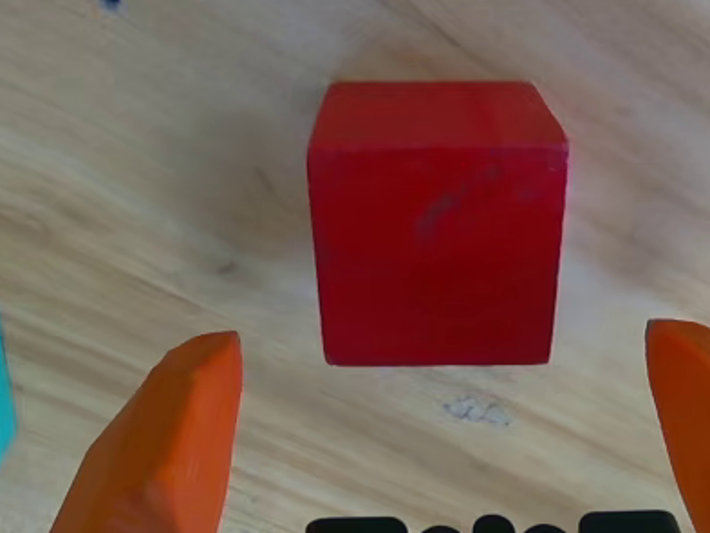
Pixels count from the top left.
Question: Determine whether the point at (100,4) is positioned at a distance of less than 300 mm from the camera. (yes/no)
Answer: yes

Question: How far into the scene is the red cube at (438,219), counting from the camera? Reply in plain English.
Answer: The red cube at (438,219) is at a depth of 111 mm.

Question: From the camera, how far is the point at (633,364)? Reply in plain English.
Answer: The point at (633,364) lies at roughly 170 mm from the camera.

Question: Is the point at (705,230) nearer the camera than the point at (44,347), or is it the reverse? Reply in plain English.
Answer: Comparing how far the point at (705,230) and the point at (44,347) are from the camera, the nearer is the point at (705,230).

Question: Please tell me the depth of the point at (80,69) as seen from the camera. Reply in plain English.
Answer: Seen from the camera, the point at (80,69) lies at a depth of 146 mm.

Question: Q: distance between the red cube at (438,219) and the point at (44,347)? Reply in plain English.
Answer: Between the red cube at (438,219) and the point at (44,347), the distance is 114 mm.

